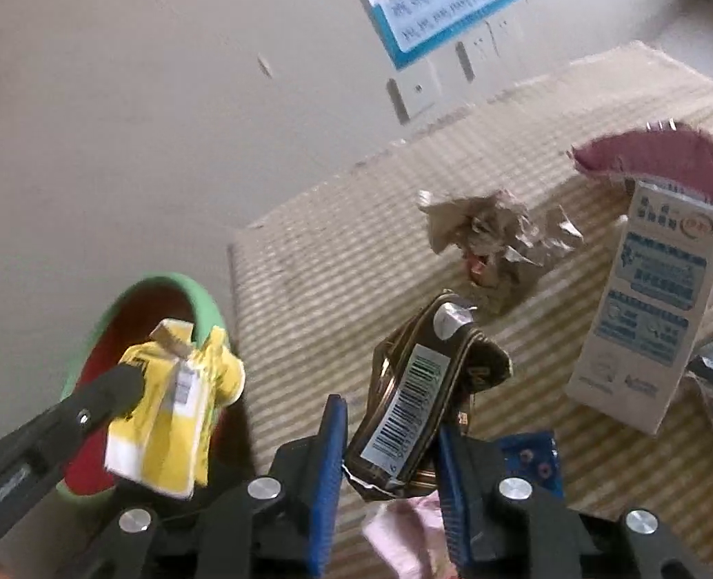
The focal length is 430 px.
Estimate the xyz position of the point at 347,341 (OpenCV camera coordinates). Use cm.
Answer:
(-0.7, 3.6, 29.5)

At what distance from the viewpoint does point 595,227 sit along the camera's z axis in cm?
26.1

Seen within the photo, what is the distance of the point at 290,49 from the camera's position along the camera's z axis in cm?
53.0

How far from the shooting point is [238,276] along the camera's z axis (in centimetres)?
39.0

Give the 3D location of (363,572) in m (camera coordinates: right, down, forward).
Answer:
(0.001, 0.156, 0.197)

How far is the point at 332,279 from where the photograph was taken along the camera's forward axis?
13.25 inches

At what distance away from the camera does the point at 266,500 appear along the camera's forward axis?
7.3 centimetres

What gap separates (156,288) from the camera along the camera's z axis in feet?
1.31

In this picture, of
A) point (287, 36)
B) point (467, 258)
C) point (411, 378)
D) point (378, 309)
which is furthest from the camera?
point (287, 36)

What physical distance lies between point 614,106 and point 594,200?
0.14m

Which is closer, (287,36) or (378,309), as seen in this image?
(378,309)

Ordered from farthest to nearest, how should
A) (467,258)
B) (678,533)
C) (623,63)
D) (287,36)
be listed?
(287,36), (623,63), (467,258), (678,533)

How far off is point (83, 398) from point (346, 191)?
1.004 ft

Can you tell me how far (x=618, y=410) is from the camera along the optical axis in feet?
0.53

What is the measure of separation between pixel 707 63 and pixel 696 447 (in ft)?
5.01

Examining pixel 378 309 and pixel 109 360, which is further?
pixel 109 360

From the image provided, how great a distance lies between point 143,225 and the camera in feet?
1.75

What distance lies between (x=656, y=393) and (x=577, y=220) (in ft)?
0.51

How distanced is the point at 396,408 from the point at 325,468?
0.03 metres

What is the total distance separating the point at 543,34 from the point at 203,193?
813 mm

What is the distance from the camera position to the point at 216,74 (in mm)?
492

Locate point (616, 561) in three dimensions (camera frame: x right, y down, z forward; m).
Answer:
(0.046, 0.049, 0.054)
